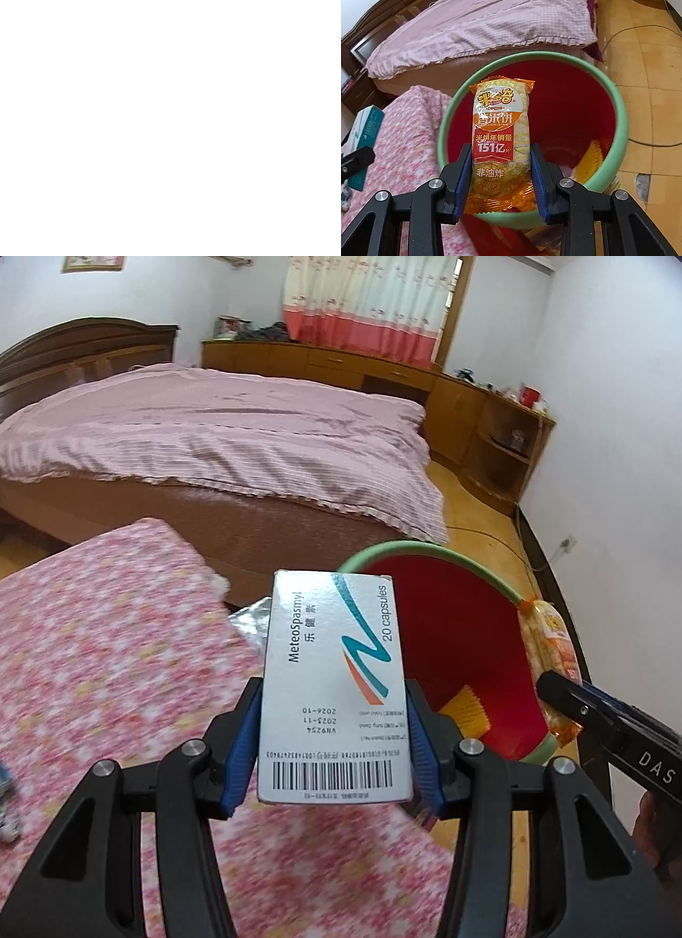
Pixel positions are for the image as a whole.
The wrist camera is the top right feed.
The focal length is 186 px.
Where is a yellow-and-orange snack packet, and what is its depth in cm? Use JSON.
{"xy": [501, 135], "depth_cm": 11.0}
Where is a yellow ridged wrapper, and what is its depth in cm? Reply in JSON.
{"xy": [592, 159], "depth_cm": 27.1}
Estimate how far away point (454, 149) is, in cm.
25.7
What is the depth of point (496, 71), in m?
0.298
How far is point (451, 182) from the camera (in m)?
0.079
